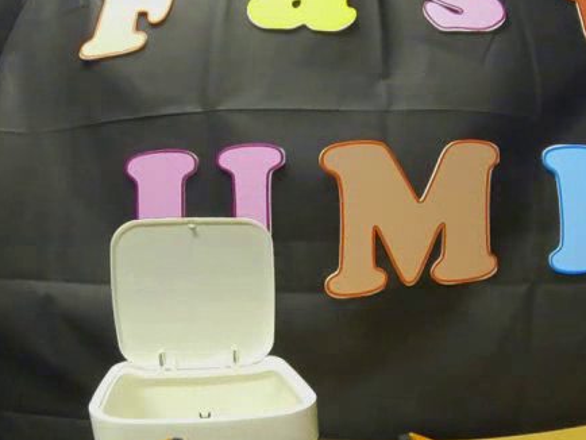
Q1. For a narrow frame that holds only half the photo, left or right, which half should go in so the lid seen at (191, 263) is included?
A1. left

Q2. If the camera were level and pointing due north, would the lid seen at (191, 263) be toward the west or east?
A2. west

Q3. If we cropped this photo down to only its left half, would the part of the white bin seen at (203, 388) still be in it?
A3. yes

